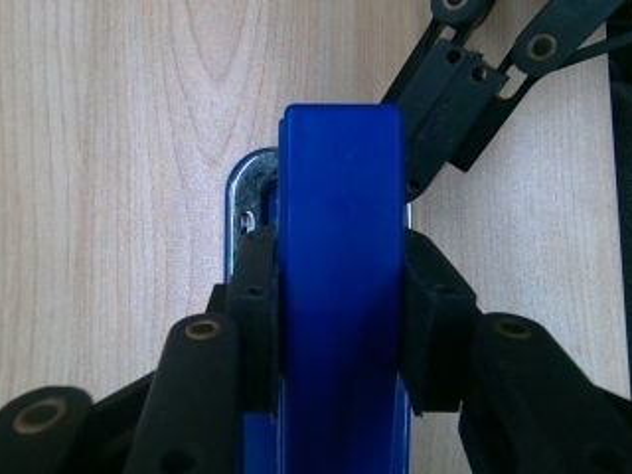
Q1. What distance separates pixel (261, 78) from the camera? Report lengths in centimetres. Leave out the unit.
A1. 14.4

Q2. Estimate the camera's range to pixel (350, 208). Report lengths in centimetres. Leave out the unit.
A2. 7.3

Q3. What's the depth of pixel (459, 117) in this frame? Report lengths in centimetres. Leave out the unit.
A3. 9.5

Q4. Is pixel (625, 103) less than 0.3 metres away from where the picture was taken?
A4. Yes.

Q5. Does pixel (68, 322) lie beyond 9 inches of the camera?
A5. No.

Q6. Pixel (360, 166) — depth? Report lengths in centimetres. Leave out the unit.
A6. 7.4

